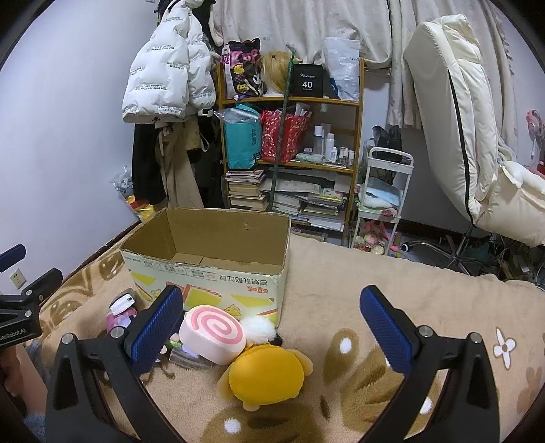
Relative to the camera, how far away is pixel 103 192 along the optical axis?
0.936 m

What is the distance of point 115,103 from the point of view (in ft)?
2.702

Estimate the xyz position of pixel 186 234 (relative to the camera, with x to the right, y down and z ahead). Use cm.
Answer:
(-17.0, 1.8, 39.8)

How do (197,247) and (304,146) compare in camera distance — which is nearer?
(197,247)

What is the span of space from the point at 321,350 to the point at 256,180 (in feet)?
3.065

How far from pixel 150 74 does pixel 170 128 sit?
0.354m

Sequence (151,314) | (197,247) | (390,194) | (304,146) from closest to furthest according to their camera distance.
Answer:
(151,314) → (197,247) → (390,194) → (304,146)

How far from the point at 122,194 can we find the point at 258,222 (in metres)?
1.054

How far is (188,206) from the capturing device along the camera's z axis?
1.173 m

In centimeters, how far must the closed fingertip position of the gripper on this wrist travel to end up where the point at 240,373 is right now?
15.2

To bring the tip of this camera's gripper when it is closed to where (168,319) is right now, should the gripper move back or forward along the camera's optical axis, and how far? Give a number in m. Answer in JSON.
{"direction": "back", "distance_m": 0.045}

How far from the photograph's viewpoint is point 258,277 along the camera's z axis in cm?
23.1

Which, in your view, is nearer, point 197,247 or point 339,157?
point 197,247

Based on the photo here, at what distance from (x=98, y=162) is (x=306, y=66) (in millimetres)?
1205

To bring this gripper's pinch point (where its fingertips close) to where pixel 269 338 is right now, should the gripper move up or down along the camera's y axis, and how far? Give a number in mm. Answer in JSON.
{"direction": "down", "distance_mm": 105}

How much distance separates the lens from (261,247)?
1.267 ft

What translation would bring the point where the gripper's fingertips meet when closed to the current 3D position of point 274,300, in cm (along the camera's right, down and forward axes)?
(0.3, 5.5, 12.0)

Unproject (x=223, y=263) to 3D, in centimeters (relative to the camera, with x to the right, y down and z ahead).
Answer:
(-9.4, 7.4, 40.7)

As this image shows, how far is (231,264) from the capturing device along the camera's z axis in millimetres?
405

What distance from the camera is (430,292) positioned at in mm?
321

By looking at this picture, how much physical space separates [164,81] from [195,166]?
0.579 m

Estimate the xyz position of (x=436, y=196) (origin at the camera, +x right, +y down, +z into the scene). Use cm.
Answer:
(106.1, -18.9, 104.1)

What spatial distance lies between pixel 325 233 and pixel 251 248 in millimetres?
829

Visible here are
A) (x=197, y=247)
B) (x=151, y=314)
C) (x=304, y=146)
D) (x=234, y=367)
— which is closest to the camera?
(x=151, y=314)

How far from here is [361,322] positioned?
0.954ft

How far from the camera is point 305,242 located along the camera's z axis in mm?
483

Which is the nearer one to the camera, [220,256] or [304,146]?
[220,256]
